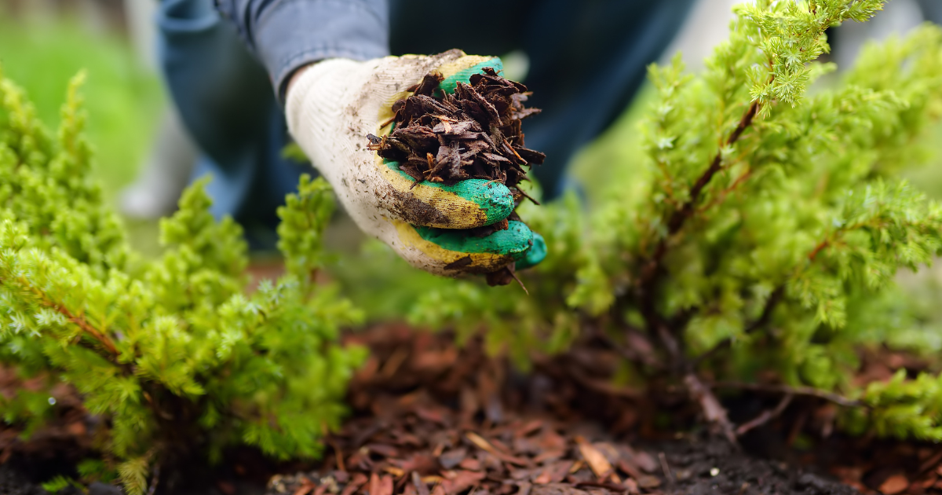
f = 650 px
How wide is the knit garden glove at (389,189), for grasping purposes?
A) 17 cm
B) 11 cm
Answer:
B
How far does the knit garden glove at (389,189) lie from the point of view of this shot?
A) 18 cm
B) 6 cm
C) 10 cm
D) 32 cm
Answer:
D
